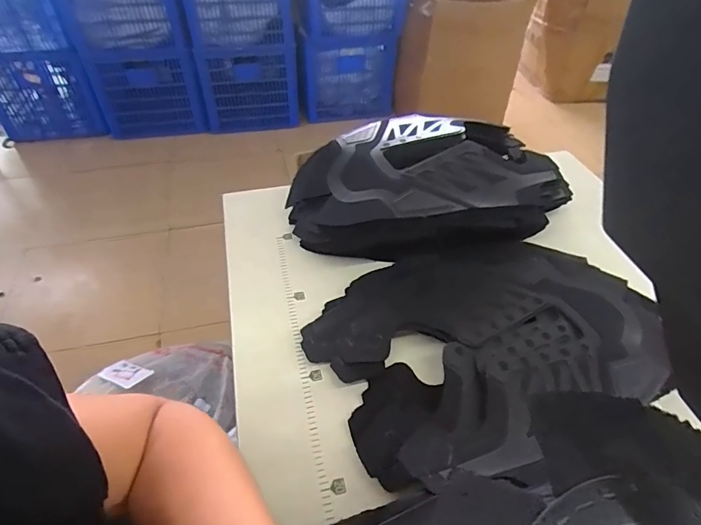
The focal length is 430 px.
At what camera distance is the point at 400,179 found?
19.39 inches

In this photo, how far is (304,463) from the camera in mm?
361

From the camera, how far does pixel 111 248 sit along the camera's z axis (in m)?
1.574

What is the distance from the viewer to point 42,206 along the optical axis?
1.682 m

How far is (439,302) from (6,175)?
7.714 feet

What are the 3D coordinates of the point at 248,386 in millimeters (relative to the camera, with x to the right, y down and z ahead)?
(-97, 118, 413)

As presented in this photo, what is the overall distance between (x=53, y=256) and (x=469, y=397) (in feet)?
5.521

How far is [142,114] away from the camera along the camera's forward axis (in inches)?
83.41

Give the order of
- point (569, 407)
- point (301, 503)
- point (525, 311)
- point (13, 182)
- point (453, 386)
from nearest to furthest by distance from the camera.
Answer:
point (569, 407)
point (301, 503)
point (453, 386)
point (525, 311)
point (13, 182)

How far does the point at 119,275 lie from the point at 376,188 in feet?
4.387

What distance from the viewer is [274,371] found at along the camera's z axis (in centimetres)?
41.9

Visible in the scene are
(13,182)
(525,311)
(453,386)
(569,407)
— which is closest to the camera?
(569,407)

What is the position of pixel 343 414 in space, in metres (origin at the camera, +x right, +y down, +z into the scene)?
(-0.007, 0.133, 0.380)

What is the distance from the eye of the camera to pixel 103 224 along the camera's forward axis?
165.1 centimetres

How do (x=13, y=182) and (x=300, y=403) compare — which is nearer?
(x=300, y=403)

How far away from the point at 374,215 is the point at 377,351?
145 millimetres

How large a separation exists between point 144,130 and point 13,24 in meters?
0.642

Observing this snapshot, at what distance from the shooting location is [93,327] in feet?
4.632

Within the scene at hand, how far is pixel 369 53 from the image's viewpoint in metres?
2.231

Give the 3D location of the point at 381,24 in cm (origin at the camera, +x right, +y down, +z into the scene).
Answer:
(14.9, -115.3, 209.8)

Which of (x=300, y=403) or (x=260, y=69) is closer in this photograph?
(x=300, y=403)

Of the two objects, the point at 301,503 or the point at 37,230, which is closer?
the point at 301,503

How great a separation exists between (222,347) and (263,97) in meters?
1.549
